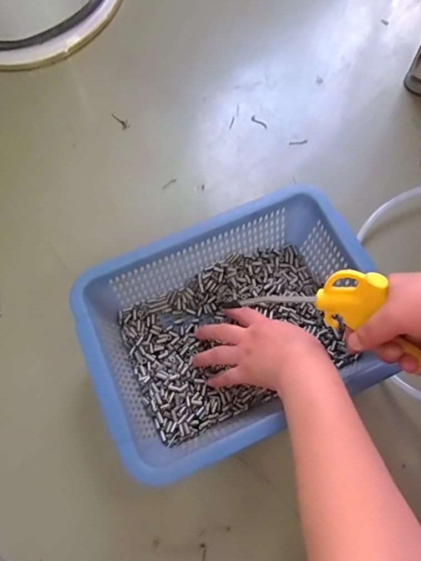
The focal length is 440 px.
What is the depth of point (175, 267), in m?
0.434
